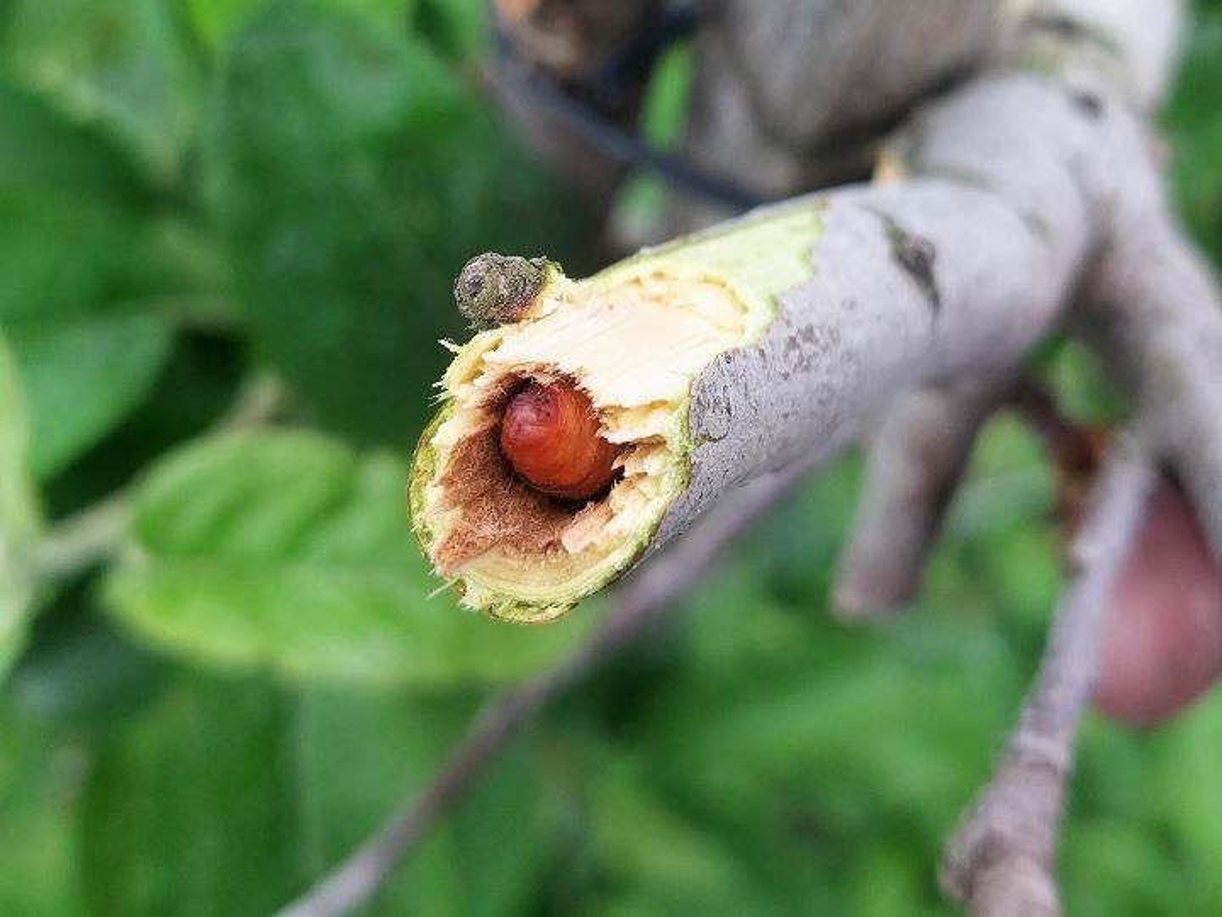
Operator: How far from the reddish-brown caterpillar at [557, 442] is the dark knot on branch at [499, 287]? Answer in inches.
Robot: 0.4
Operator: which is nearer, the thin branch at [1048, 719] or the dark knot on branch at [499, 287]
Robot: dark knot on branch
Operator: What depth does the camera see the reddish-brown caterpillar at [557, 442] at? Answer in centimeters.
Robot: 11.5
